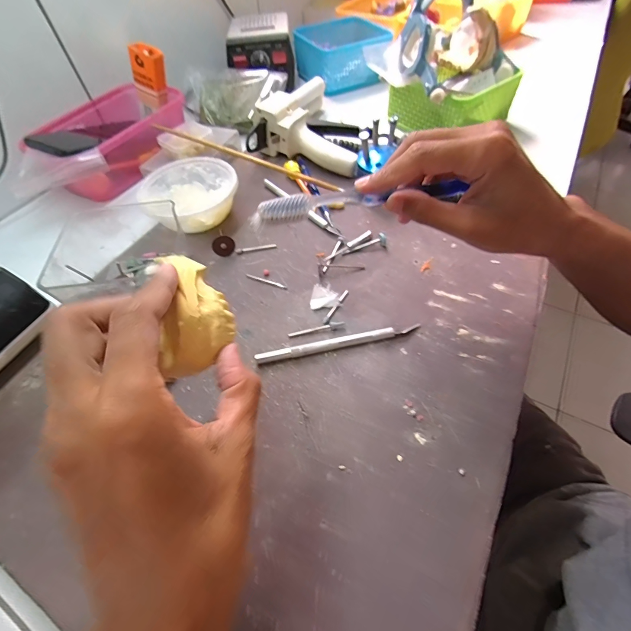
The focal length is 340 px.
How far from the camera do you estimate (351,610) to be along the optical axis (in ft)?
0.62

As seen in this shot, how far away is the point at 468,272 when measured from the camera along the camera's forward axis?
12.85 inches

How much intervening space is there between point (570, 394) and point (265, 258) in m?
1.08

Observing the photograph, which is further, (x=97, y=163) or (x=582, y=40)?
(x=582, y=40)

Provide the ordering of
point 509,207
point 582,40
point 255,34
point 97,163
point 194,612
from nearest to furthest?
point 194,612, point 509,207, point 97,163, point 255,34, point 582,40

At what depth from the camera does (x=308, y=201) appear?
0.743 ft

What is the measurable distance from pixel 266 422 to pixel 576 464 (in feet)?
1.54

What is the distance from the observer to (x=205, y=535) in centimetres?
12.7

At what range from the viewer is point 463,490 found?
8.61 inches

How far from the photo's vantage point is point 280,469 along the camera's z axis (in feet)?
0.76

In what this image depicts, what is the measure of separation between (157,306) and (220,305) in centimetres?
3.8

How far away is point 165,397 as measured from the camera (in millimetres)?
128

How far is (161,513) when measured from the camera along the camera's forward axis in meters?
0.12

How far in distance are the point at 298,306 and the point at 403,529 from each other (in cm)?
18.7

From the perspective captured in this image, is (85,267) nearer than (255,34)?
Yes

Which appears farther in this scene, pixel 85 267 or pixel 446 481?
pixel 85 267

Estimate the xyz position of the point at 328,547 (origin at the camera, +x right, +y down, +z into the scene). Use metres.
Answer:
(0.008, 0.139, 0.205)

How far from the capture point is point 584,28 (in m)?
0.75

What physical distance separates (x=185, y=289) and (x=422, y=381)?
0.19 meters

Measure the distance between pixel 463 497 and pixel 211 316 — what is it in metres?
0.19

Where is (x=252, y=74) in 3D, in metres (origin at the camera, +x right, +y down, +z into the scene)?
(-0.091, -0.347, 0.492)

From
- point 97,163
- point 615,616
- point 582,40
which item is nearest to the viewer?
point 615,616

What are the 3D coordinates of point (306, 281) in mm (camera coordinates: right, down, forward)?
(-9, -32, 330)
